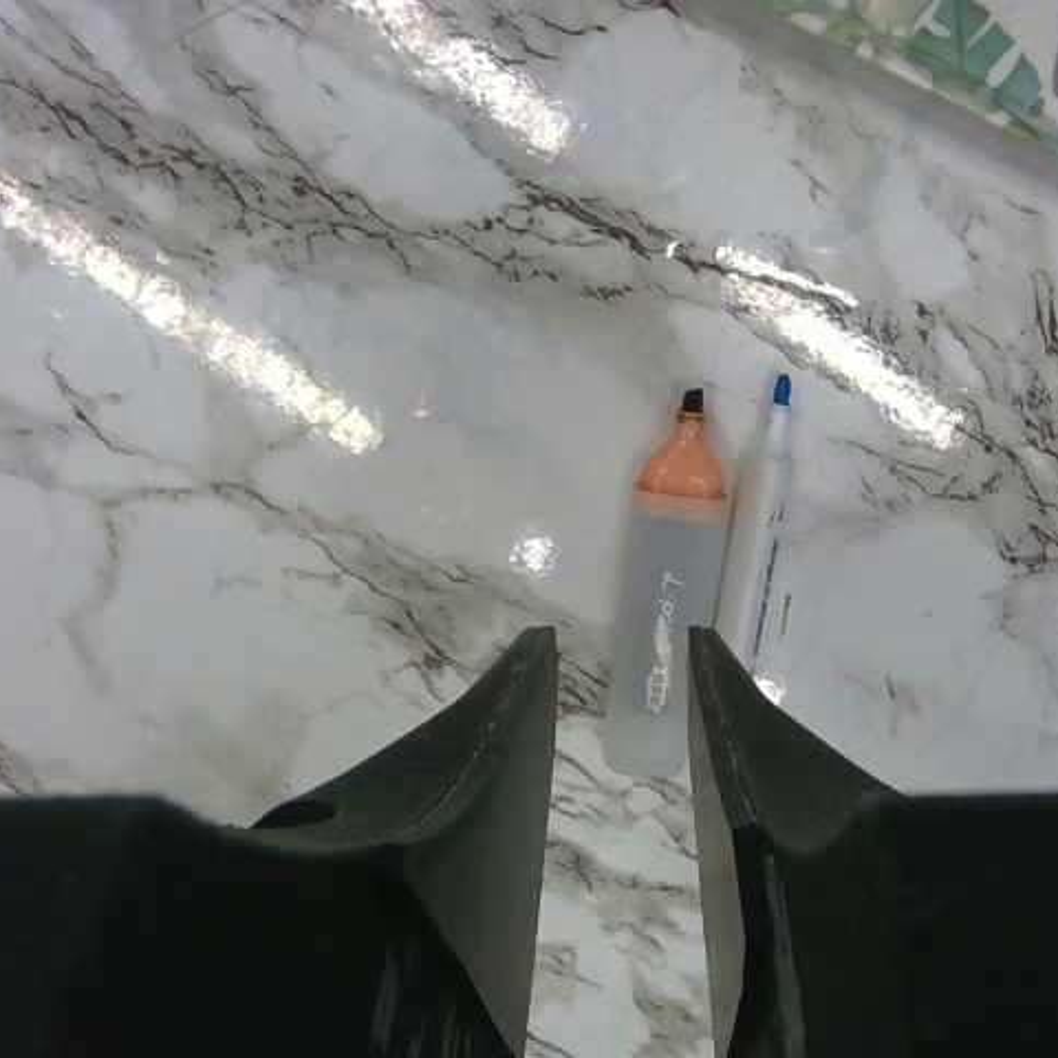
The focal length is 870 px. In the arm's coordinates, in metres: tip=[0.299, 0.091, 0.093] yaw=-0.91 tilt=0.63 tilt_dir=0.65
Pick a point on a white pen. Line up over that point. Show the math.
White pen: at (754, 534)
Spot straight below the gripper: (628, 540)
Error right in the image ≈ 0.033 m
Error up in the image ≈ 0.000 m
Image right, in the arm's axes = (cos(yaw), sin(yaw)) = (cos(-0.91), sin(-0.91)) = (0.614, -0.790)
Image up, in the arm's axes = (-sin(yaw), cos(yaw)) = (0.790, 0.614)
Move = error right × image right + error up × image up = 0.033 × (0.614, -0.790) + 0.000 × (0.790, 0.614) = (0.020, -0.026) m
Target = tip + move = (0.299, 0.091) + (0.020, -0.026) = (0.319, 0.065) m
Distance to move = √(0.020² + (-0.026)²) = 0.033 m
Lined up already (within 0.02 m)? 0.033 ≥ 0.02, so no
